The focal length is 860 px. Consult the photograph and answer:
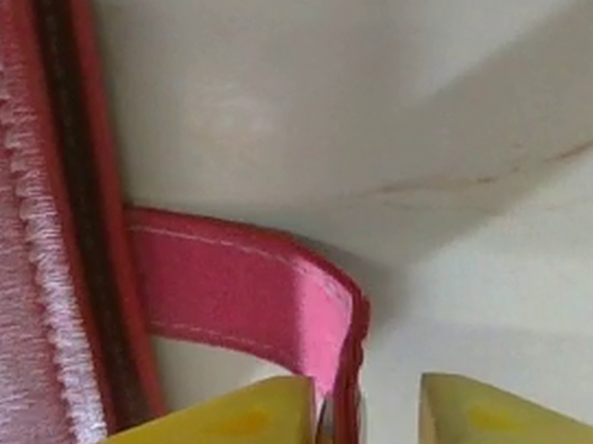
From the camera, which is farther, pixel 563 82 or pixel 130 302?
pixel 130 302

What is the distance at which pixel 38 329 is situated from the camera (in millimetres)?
112

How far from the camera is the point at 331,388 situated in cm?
11.2

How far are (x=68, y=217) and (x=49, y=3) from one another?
2.5cm

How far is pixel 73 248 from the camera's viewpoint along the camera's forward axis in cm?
10.6

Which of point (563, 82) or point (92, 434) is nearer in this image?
point (563, 82)

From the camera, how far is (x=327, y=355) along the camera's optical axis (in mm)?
116

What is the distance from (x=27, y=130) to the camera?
96mm

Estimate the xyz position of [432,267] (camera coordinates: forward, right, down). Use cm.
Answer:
(11.1, 1.8, 0.6)

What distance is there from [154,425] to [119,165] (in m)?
0.041

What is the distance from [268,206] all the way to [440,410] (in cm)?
3.8

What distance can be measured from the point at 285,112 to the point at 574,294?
1.70 inches

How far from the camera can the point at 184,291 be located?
117mm

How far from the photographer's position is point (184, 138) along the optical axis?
108 millimetres

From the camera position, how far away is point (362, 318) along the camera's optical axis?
0.114 m

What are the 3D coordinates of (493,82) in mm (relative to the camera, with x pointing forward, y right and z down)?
(94, 22, -16)

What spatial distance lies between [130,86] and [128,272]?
0.079ft

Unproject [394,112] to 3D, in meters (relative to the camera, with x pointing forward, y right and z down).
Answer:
(0.099, 0.012, -0.013)

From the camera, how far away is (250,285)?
0.115 meters
